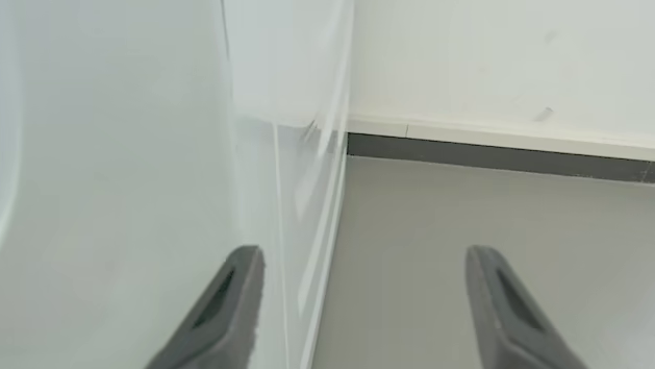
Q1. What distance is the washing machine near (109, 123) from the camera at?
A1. 18.6cm, roughly.

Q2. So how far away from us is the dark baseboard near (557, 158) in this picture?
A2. 81.8cm.

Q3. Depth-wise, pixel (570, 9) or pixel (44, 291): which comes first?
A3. Looks like pixel (44, 291).

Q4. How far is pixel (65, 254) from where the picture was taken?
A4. 23.2cm.

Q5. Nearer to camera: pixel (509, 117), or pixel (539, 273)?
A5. Pixel (539, 273) sits closer.

